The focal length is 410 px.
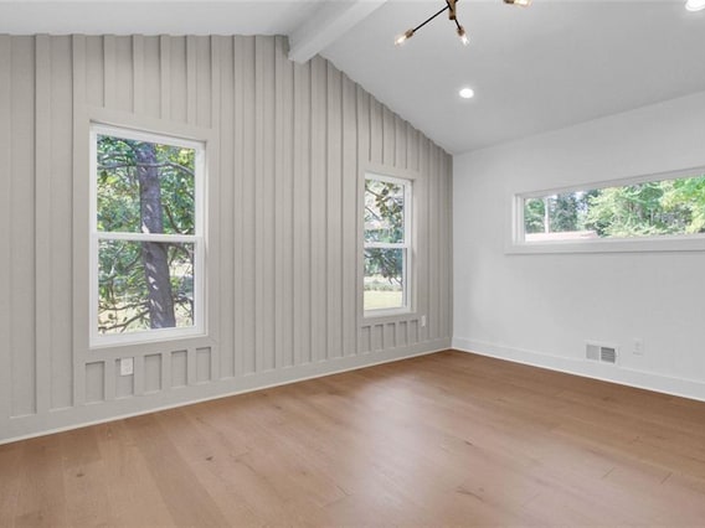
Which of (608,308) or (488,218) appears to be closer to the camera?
(608,308)

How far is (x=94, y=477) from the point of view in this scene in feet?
7.03

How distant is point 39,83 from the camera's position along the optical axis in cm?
265

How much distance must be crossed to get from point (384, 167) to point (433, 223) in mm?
1028

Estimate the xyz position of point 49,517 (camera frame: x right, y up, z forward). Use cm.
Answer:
(-135, -113, 182)

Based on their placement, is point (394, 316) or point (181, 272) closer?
point (181, 272)

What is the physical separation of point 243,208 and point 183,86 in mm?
1057

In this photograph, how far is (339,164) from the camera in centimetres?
419

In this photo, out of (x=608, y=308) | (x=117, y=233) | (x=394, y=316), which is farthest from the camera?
(x=394, y=316)

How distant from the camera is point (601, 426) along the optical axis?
2797mm

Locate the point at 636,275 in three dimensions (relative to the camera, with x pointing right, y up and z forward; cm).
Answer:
(258, -11, 369)

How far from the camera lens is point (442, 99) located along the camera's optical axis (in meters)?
4.27

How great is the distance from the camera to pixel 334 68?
418cm

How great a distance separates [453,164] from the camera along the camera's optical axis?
17.5 feet

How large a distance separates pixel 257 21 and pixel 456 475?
361 centimetres

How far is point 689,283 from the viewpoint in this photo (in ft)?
11.1

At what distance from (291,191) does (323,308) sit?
1180mm

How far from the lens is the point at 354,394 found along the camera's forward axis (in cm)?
349

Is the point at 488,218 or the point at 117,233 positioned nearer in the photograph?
the point at 117,233

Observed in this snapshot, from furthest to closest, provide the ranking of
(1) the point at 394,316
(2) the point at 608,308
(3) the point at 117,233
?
(1) the point at 394,316 → (2) the point at 608,308 → (3) the point at 117,233

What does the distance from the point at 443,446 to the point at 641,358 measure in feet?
7.79

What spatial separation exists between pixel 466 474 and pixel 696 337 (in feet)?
8.51

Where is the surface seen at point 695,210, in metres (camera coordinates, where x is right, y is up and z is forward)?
(2.91, 0.46, 3.44)
